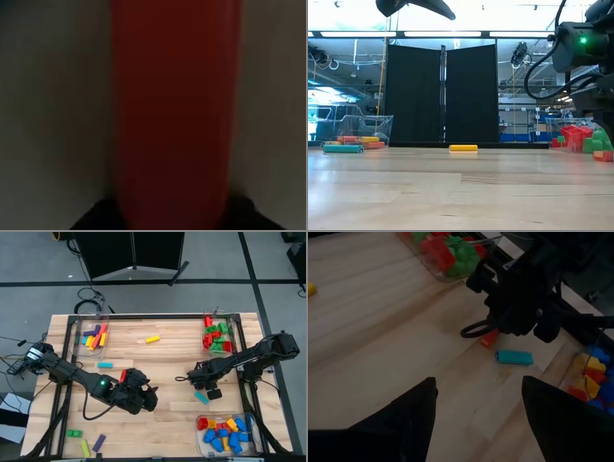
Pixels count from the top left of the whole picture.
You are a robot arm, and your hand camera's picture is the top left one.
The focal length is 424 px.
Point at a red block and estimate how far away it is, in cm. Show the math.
Location: (173, 104)
Opposite edges: (115, 129), (231, 127)
Apparent span = √((231 - 115)² + (129 - 127)²) = 116 px
Physical span ≈ 2.4 cm
Distance from the camera = focal length × physical span / apparent span = 424 × 2.4 / 116 = 8.8 cm
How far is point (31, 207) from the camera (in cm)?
10.0
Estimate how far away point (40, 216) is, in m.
0.101
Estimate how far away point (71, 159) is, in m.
0.095
